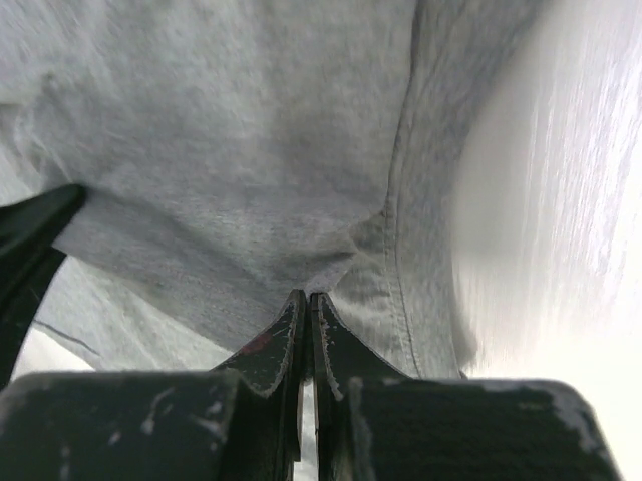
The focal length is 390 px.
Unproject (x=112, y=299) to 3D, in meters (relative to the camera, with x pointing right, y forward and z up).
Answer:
(-0.153, 0.287, -0.041)

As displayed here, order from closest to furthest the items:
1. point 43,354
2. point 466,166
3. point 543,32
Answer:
point 543,32 → point 466,166 → point 43,354

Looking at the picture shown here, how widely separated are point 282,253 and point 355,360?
0.328ft

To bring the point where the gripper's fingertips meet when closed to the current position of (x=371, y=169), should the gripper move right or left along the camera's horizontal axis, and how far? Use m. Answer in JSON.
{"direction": "right", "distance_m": 0.022}

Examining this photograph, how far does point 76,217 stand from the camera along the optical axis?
0.200m

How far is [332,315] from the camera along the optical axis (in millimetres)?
114

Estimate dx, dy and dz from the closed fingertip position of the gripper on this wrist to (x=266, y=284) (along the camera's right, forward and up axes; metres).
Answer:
(-0.023, 0.045, 0.000)

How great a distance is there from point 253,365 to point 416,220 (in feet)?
0.296

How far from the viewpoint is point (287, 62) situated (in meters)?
0.138

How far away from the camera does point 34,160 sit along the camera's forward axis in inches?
8.92

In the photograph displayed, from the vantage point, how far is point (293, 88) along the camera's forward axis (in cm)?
14.2

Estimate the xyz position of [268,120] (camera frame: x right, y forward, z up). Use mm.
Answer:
(-21, 154, 48)

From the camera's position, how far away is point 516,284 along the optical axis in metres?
0.141

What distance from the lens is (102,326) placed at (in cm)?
32.1

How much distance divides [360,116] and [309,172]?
0.105ft

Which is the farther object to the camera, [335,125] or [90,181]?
[90,181]

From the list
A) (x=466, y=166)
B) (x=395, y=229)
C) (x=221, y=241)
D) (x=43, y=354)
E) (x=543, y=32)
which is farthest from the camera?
(x=43, y=354)

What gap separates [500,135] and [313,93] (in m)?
0.064

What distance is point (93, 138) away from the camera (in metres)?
0.199

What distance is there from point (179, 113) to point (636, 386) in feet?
0.685

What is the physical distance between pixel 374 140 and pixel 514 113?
1.76 inches

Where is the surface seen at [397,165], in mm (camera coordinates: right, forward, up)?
(27, 140, 28)

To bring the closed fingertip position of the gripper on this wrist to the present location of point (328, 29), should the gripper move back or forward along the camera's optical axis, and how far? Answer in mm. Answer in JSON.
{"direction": "back", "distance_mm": 23}

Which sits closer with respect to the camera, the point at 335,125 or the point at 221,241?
the point at 335,125

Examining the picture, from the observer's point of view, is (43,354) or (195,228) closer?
(195,228)

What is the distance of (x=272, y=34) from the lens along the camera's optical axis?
0.443ft

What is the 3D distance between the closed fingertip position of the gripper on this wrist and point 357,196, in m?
0.043
